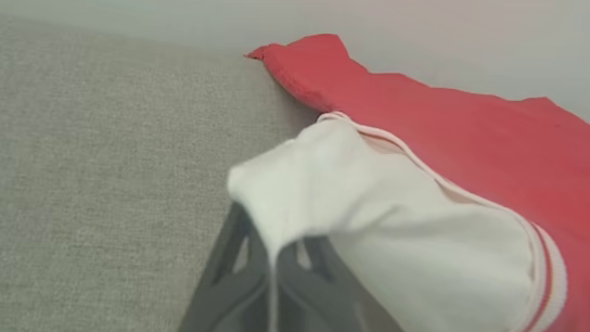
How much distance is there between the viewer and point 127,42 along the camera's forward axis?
38.6 cm

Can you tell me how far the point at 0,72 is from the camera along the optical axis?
0.311 metres

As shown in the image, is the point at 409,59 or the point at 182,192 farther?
the point at 409,59

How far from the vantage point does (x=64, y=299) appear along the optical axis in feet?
0.684

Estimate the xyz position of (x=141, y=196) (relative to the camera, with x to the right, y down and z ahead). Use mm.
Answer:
(-75, 15, 260)

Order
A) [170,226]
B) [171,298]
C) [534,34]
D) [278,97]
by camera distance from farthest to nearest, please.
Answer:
[534,34], [278,97], [170,226], [171,298]

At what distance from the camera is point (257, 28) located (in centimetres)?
56.0

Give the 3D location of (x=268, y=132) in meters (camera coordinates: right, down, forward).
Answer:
(-0.016, -0.021, 0.332)

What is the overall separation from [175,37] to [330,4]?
0.546 feet

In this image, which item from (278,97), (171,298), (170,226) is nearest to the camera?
(171,298)

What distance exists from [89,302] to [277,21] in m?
0.410

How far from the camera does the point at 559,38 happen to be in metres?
0.613

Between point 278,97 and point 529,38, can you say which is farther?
point 529,38

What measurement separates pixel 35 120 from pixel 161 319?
0.140 m

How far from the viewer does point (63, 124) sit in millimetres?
286

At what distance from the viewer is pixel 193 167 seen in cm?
28.7

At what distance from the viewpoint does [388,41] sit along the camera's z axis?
23.20 inches

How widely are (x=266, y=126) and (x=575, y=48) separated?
468 millimetres

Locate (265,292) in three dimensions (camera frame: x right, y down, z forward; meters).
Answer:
(-0.004, 0.019, 0.079)

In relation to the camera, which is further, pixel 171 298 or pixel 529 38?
pixel 529 38

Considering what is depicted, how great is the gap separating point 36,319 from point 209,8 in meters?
0.406

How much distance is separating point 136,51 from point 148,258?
196 mm

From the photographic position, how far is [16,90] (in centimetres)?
30.1
